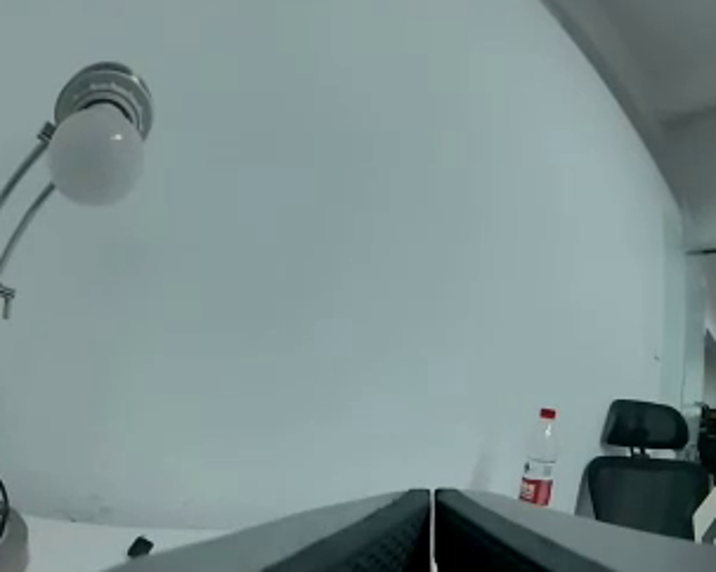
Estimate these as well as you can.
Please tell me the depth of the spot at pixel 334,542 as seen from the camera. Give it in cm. About 6.7cm.
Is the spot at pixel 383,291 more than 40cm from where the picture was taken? Yep.
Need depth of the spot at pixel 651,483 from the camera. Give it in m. Depth: 0.844m.
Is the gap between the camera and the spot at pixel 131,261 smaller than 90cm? Yep.
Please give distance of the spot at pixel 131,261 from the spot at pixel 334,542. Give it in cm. Approximately 46.4cm.
